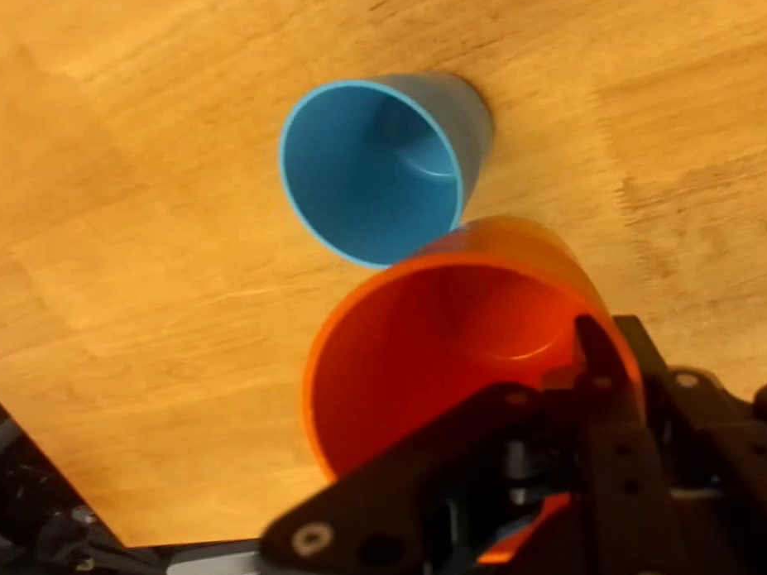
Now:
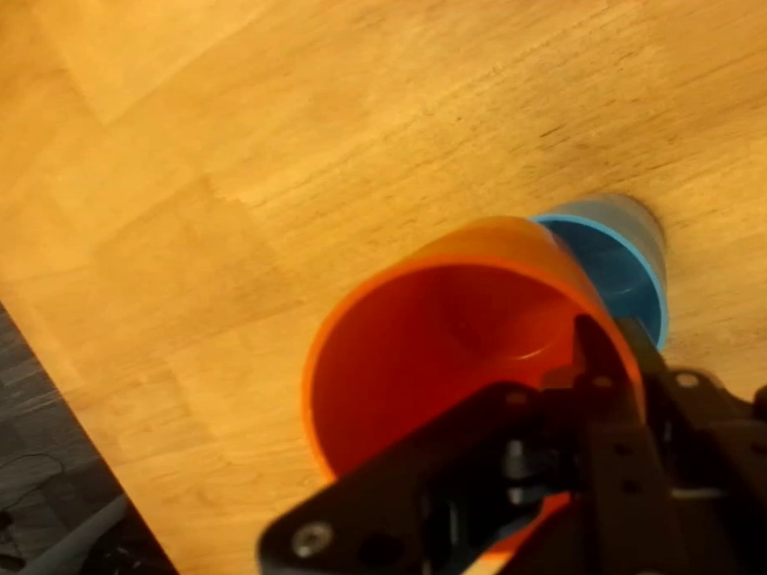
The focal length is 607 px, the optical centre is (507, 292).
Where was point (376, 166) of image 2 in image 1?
[206, 39]
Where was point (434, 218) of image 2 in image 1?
[272, 96]
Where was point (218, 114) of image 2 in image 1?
out of view
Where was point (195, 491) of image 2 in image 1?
[62, 386]
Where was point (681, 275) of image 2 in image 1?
[508, 156]
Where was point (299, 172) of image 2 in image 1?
[125, 44]
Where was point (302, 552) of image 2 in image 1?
on the gripper
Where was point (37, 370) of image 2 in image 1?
out of view
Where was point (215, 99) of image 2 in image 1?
out of view
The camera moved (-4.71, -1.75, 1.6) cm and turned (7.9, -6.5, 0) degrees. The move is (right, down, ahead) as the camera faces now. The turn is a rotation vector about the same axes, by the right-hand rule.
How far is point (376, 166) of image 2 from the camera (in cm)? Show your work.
Match in image 1: (206, 39)
Lens distortion: small
Without the rotation = (206, 39) rotated by (-7.9, 6.5, 0) degrees = (299, 142)
Parallax in x = 299 − 376 = -77 px
Pixels from centre = 299 − 507 = -208 px
Depth = (focal length × move right − pixels from centre × move ahead) ÷ parallax = (607 × (-4.71) − (-208) × 1.6) ÷ (-77) = (-2858.97 − (-332.8)) ÷ (-77) = -2526.17 ÷ (-77) = 32.8 cm
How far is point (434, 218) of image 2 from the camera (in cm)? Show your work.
Match in image 1: (272, 96)
Lens distortion: small
Without the rotation = (272, 96) rotated by (-7.9, 6.5, 0) degrees = (355, 190)
Parallax in x = 355 − 434 = -79 px
Pixels from centre = 355 − 507 = -152 px
Depth = (focal length × move right − pixels from centre × move ahead) ÷ parallax = (607 × (-4.71) − (-152) × 1.6) ÷ (-79) = (-2858.97 − (-243.2)) ÷ (-79) = -2615.77 ÷ (-79) = 33.1 cm
